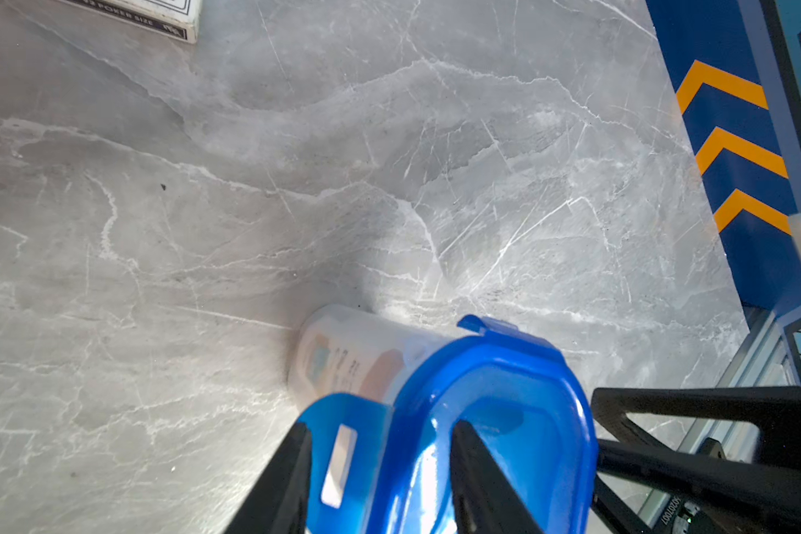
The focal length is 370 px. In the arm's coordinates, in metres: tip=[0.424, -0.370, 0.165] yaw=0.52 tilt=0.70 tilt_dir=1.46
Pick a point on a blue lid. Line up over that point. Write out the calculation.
Blue lid: pixel (496, 379)
Where the gripper would land: (383, 441)
Error right in the image ≈ 0.035 m
Error up in the image ≈ 0.010 m
Image right, in the arm's axes = (cos(yaw), sin(yaw)) = (cos(0.52), sin(0.52)) = (0.868, 0.497)
Image up, in the arm's axes = (-sin(yaw), cos(yaw)) = (-0.497, 0.868)
Move = error right × image right + error up × image up = 0.035 × (0.868, 0.497) + 0.010 × (-0.497, 0.868) = (0.025, 0.026) m
Goal = tip + move = (0.424, -0.370) + (0.025, 0.026) = (0.449, -0.344) m
Length of the move = √(0.025² + 0.026²) = 0.036 m
Lined up before the move (within 0.02 m)? 0.036 ≥ 0.02, so no
